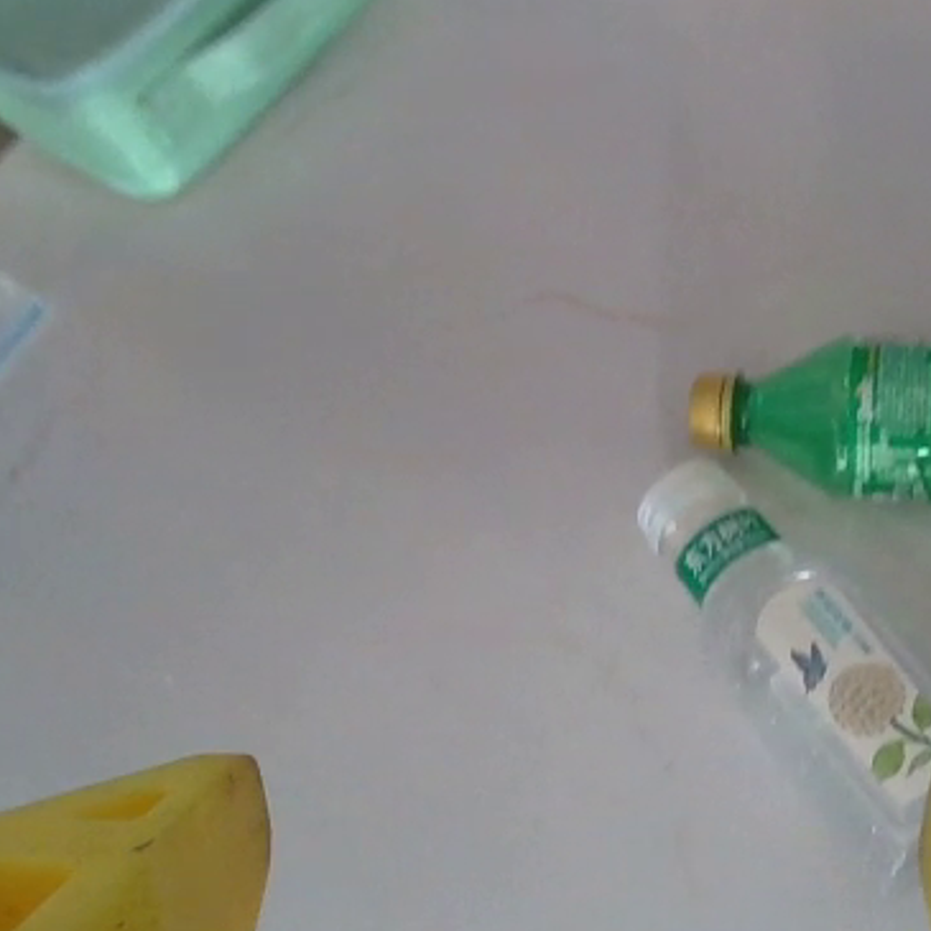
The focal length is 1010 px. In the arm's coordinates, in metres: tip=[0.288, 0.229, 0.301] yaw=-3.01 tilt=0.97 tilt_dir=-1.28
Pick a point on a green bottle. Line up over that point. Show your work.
Green bottle: pixel (896, 422)
Going straight down, the gripper lands at: (779, 927)
Error right in the picture ≈ 0.057 m
Error up in the picture ≈ 0.159 m
Picture right, in the arm's axes = (cos(yaw), sin(yaw)) = (cos(-3.01), sin(-3.01)) = (-0.991, -0.131)
Picture up, in the arm's axes = (-sin(yaw), cos(yaw)) = (0.131, -0.991)
Move = error right × picture right + error up × picture up = 0.057 × (-0.991, -0.131) + 0.159 × (0.131, -0.991) = (-0.036, -0.165) m
Target = tip + move = (0.288, 0.229) + (-0.036, -0.165) = (0.252, 0.064) m
Length of the move = √((-0.036)² + (-0.165)²) = 0.169 m
Lined up before moving (within 0.02 m)? 0.169 ≥ 0.02, so no
